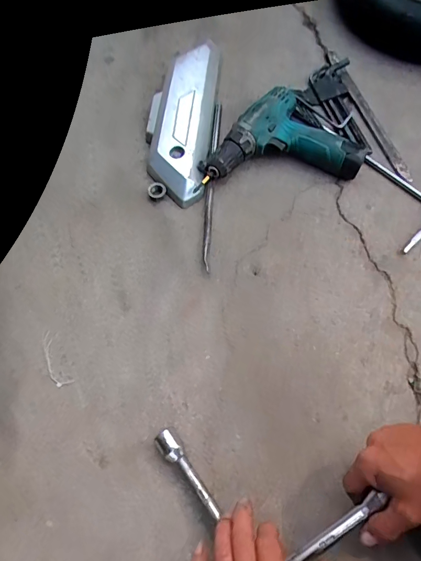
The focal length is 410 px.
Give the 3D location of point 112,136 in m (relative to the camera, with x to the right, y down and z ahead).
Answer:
(-0.150, -0.221, 0.631)

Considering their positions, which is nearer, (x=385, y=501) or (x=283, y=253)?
(x=385, y=501)

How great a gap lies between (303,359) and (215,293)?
0.142 metres

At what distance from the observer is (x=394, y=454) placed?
37.3cm

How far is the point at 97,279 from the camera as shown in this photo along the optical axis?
0.547m

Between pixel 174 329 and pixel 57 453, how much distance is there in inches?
7.74

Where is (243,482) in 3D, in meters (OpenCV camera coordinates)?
(0.038, 0.233, 0.472)

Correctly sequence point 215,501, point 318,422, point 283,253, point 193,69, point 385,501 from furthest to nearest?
point 193,69, point 283,253, point 318,422, point 215,501, point 385,501

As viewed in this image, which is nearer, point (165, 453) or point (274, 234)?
point (165, 453)

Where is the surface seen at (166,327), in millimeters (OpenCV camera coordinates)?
(-57, 61, 532)

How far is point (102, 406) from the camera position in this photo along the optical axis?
496 mm

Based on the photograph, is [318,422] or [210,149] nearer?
[318,422]

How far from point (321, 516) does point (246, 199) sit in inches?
16.24

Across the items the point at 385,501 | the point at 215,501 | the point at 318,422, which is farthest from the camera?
the point at 318,422

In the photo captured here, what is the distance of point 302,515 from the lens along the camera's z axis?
458 mm

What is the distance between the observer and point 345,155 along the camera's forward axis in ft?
1.900

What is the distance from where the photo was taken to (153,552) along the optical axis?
44.4cm

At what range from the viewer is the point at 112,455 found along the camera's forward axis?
0.476 m

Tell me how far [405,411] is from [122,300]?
0.381 metres

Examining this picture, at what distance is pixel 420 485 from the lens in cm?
34.9

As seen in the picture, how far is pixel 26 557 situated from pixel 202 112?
0.611 metres

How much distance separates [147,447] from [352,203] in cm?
43.1

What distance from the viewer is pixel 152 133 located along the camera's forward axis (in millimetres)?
614
